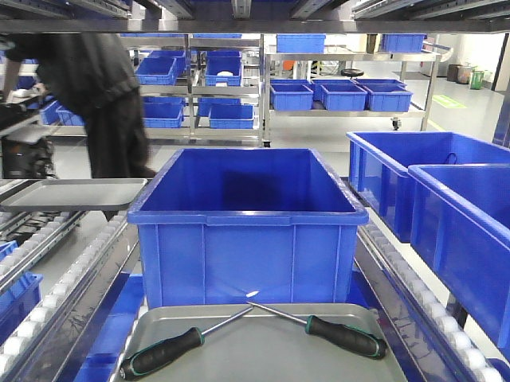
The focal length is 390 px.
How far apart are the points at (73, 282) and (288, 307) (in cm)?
40.8
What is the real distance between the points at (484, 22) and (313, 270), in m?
0.891
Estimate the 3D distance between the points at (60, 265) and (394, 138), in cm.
188.1
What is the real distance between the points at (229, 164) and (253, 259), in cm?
45.5
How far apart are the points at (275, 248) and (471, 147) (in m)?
0.814
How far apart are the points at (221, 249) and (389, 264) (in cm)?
40.2
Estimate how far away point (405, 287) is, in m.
0.736
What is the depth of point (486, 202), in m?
0.810
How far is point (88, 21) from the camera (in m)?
1.058
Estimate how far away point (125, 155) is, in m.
1.835
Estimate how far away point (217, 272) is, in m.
0.607
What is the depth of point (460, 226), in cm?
62.4
